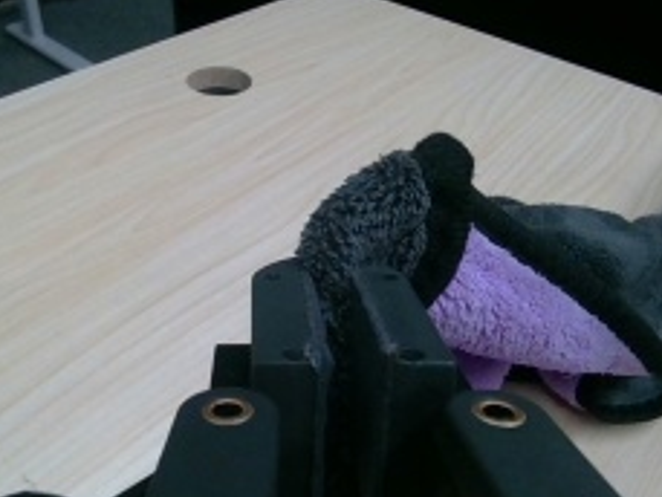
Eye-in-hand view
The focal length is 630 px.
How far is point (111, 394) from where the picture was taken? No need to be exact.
about 25 centimeters
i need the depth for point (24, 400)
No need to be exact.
about 24 centimeters
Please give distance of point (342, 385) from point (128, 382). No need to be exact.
about 19 centimeters
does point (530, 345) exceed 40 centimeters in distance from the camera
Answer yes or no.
no
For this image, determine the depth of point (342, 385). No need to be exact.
about 10 centimeters
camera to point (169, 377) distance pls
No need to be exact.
about 26 centimeters
